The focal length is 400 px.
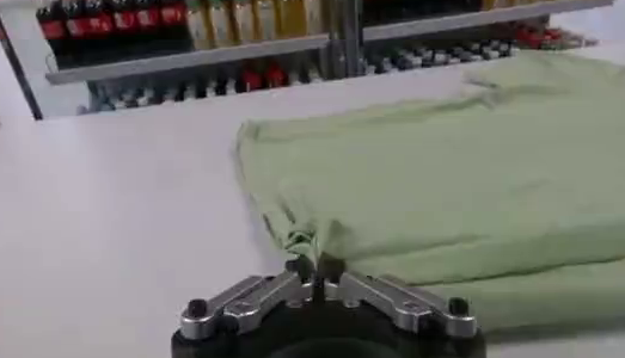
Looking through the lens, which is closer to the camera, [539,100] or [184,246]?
[184,246]

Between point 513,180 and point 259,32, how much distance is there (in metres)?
1.088

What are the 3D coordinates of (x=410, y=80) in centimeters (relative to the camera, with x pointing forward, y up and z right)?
(58.4, 14.5, 14.3)

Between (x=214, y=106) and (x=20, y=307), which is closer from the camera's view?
(x=20, y=307)

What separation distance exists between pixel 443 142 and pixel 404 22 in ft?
3.335

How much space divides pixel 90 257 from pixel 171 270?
73 mm

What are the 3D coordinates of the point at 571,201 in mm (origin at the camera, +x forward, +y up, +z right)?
(273, -15, 174)

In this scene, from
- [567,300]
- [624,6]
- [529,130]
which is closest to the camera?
[567,300]

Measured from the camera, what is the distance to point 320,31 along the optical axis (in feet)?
4.114

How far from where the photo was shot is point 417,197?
0.974 ft

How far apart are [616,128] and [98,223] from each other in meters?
0.470

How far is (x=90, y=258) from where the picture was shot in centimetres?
29.4

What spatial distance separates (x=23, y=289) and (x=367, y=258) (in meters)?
0.243

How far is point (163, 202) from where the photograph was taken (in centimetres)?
35.4

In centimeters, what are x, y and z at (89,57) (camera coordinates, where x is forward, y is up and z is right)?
(117.5, 37.7, -69.6)

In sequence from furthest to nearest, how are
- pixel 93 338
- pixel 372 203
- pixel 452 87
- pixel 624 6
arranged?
1. pixel 624 6
2. pixel 452 87
3. pixel 372 203
4. pixel 93 338

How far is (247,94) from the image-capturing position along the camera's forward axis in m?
0.587

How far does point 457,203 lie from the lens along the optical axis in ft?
0.930

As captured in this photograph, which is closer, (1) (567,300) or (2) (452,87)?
(1) (567,300)

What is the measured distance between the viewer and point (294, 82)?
1.351 m

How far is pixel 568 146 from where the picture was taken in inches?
13.62

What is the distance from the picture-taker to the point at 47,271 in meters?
0.285

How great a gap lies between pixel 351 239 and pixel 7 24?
6.268 ft
